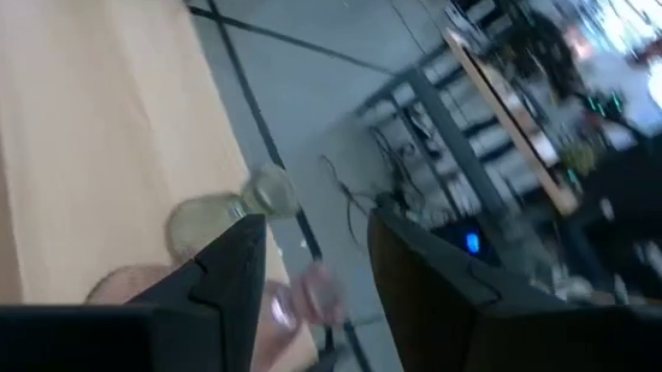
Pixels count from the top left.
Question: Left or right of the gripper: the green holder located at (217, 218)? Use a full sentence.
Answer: Relative to the gripper, the green holder located at (217, 218) is on the left.

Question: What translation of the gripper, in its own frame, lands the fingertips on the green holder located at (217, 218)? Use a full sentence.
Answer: The fingertips will meet the green holder located at (217, 218) after a gripper-frame move of 2.2 inches left, 3.2 inches down and 5.9 inches forward.

